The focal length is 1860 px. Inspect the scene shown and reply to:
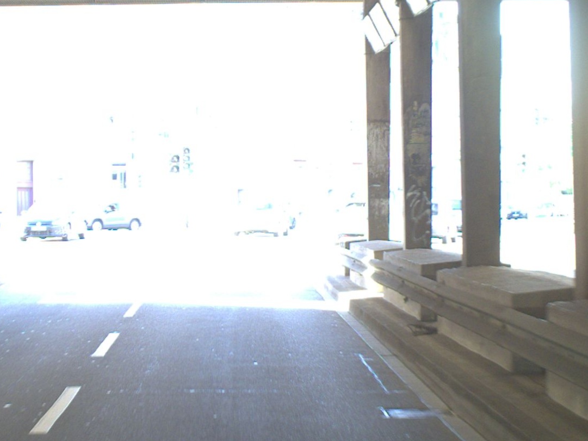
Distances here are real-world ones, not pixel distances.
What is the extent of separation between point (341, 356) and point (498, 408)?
6.27 metres

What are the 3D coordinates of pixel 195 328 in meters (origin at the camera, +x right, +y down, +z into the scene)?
(-1.20, 1.30, 22.49)

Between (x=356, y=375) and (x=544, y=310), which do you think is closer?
(x=544, y=310)

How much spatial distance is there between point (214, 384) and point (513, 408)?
4.15 metres

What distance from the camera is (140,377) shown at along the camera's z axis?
16512mm

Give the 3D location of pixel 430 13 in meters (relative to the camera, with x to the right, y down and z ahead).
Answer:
(1.86, -2.79, 25.48)

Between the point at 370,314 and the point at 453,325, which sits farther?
the point at 370,314

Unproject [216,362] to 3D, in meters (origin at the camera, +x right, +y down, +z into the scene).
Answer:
(-0.74, 1.36, 17.92)

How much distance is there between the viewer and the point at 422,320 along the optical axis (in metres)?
21.3

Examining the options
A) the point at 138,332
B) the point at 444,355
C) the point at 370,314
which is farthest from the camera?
the point at 370,314

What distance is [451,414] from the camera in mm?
14069

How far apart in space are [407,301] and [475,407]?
10.4 metres

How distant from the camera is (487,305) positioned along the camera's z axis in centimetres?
1571

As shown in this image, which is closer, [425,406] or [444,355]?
[425,406]

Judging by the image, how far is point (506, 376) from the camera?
47.5ft

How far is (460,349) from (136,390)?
3.34 metres

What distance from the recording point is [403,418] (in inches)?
540

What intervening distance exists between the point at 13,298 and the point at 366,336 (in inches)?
407

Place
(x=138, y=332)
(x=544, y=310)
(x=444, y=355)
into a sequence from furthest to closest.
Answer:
(x=138, y=332), (x=444, y=355), (x=544, y=310)

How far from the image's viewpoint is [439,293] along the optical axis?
1970cm

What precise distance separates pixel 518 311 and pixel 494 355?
133cm

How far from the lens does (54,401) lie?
573 inches

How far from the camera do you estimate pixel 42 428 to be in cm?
1283
